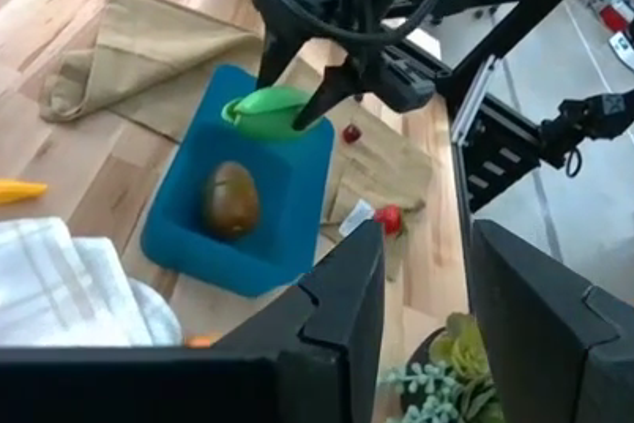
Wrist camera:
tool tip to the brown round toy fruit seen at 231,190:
33.3 cm
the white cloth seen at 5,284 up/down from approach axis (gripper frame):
down 11.7 cm
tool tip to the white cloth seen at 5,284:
30.8 cm
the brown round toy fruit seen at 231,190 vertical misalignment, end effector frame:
down 11.0 cm
